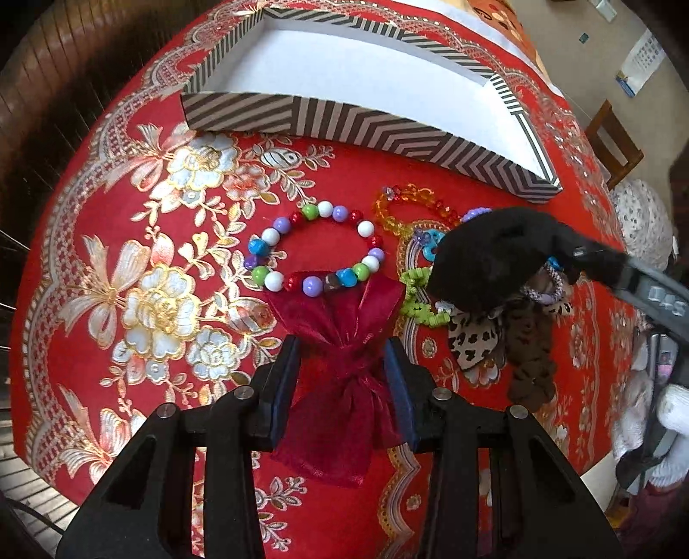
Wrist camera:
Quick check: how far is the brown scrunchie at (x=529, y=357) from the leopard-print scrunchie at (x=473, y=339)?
1.9 in.
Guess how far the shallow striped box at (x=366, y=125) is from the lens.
5.9 in.
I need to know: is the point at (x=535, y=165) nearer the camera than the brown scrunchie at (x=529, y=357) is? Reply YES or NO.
NO.
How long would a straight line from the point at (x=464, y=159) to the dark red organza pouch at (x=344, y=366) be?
6.6 in.
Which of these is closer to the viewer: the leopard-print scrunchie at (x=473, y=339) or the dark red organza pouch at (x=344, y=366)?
The dark red organza pouch.
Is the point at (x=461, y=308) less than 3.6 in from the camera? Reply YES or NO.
NO.
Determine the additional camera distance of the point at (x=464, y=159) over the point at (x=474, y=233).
2.5 in.
